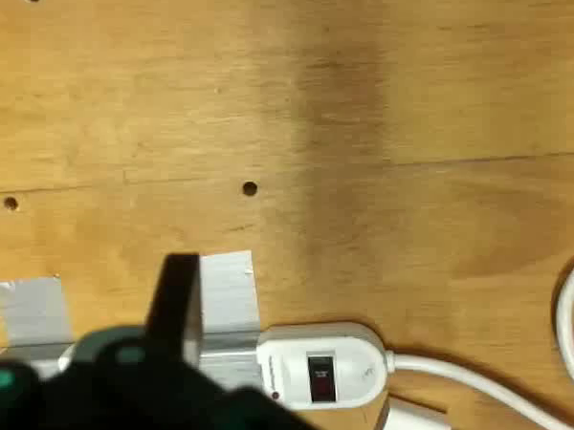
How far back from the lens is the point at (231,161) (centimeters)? It's roughly 44.2 centimeters from the lens.
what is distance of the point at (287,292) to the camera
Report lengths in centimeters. About 45.8 centimeters.
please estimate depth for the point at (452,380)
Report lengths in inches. I'd estimate 18.2 inches.
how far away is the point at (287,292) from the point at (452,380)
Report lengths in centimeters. Roughly 12.5 centimeters.
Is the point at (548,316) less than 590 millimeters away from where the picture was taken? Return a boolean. True
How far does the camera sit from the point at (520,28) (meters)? The point at (520,28) sits about 0.409 meters away.
